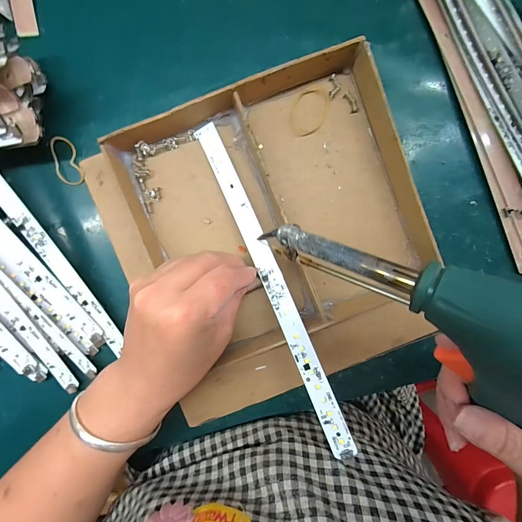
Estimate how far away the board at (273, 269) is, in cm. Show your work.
Edge pixels: (203, 126), (347, 456)
Real size ≈ 29.0 cm
Size in pixels = √((347 − 203)² + (456 − 126)²) = 360 px
Focal length ≈ 300 px
Distance = focal length × real size / size in pixels = 300 × 29.0 / 360 = 24.2 cm
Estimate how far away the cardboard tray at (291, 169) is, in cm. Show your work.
Edge pixels: (124, 276), (409, 166)
Real size ≈ 25.6 cm
Size in pixels = √((409 − 124)² + (276 − 166)²) = 305 px
Distance = focal length × real size / size in pixels = 300 × 25.6 / 305 = 25.2 cm
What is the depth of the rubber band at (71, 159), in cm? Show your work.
Edge pixels: (58, 136), (73, 186)
Real size ≈ 4.5 cm
Size in pixels = √((73 − 58)² + (186 − 136)²) = 52 px
Distance = focal length × real size / size in pixels = 300 × 4.5 / 52 = 26.0 cm
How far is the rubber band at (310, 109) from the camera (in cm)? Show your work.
Edge pixels: (308, 87), (308, 135)
Real size ≈ 4.2 cm
Size in pixels = 135 − 87 = 48 px
Distance = focal length × real size / size in pixels = 300 × 4.2 / 48 = 26.2 cm
